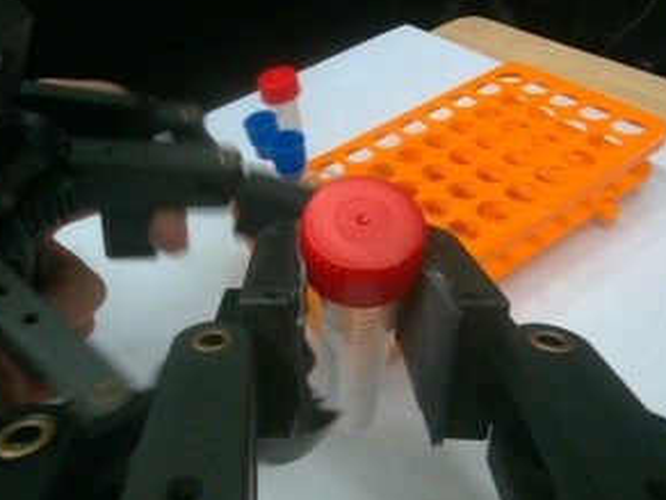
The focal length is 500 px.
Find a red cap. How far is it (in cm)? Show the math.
Pixel: (361, 220)
Edges: (362, 176), (362, 307)
Apparent span = 307 − 176 = 131 px
True span ≈ 1.9 cm
Depth = focal length × true span ÷ apparent span = 500 × 1.9 ÷ 131 = 7.3 cm
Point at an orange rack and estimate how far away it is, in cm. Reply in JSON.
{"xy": [516, 154], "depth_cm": 29.5}
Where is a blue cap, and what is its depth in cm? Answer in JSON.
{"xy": [261, 128], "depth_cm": 22.6}
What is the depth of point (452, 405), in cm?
7.4
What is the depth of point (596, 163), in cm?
27.5
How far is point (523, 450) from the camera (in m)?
0.06
